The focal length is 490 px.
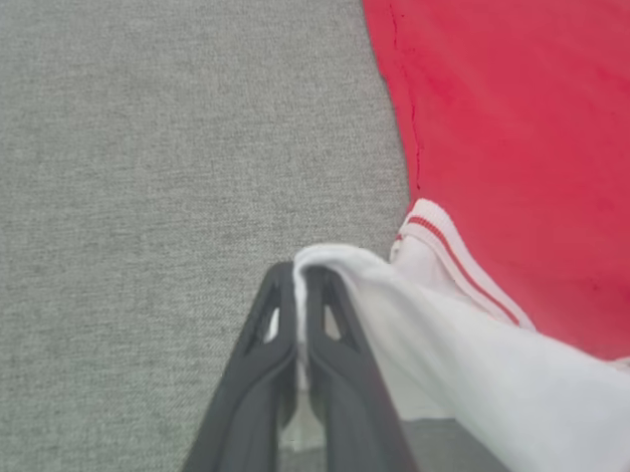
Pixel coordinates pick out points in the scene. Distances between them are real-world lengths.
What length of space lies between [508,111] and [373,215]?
0.082 metres

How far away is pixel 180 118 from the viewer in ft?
0.670

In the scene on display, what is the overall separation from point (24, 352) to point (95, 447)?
0.129 feet

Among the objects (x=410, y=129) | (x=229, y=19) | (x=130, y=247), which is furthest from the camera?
(x=229, y=19)

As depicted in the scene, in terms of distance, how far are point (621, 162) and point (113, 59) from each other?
225 millimetres

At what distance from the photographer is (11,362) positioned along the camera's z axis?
153 millimetres

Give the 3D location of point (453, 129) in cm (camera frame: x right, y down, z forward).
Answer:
(5.8, -4.4, 20.2)

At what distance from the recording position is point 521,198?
0.609 ft

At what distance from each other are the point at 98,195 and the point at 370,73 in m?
0.125

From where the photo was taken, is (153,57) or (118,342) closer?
(118,342)

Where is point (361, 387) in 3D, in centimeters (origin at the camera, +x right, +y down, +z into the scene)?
(0.7, 2.3, 7.2)

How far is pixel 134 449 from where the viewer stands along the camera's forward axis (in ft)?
0.467

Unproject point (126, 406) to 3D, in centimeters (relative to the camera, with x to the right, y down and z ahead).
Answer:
(-5.7, 5.1, 14.8)

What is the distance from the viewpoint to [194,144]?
7.74 inches

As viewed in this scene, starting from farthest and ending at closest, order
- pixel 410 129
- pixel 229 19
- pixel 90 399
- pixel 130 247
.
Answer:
pixel 229 19 > pixel 410 129 > pixel 130 247 > pixel 90 399

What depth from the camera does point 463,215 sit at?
18.0 centimetres

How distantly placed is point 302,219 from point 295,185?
1.5cm

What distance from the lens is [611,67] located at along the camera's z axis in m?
0.228

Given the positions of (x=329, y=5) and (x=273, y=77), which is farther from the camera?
(x=329, y=5)

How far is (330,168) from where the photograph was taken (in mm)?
191

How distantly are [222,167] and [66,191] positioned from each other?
59 mm

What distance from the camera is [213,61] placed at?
0.223 metres
